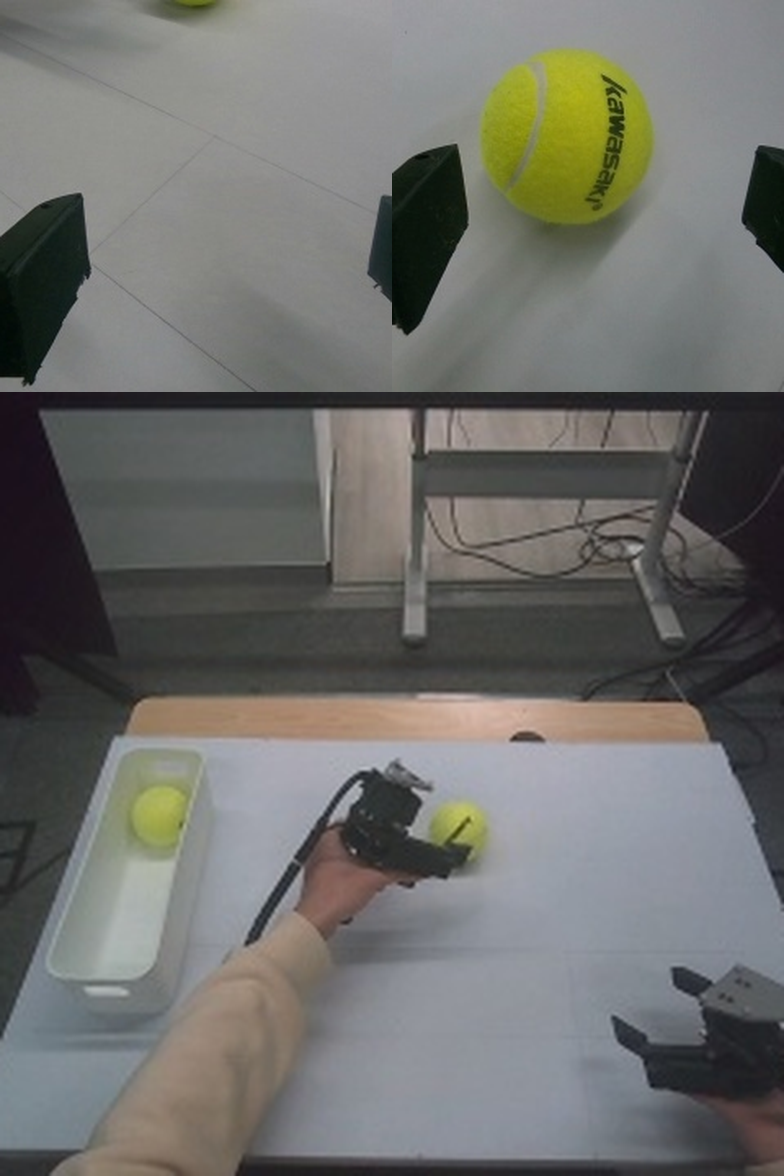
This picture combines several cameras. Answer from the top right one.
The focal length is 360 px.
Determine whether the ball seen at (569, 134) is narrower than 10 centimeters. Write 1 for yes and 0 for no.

1

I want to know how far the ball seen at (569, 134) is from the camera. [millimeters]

108

